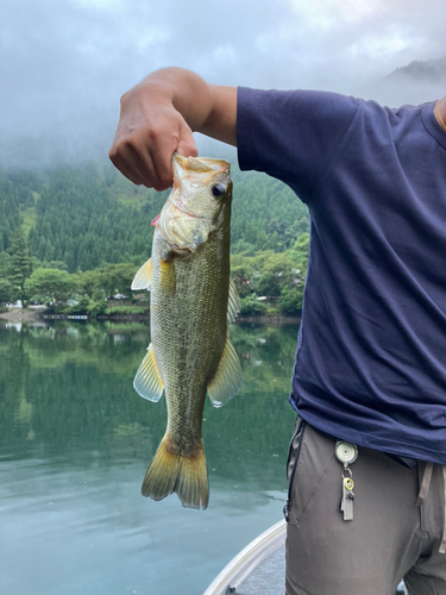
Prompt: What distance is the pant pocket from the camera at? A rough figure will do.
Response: 1.2 m.

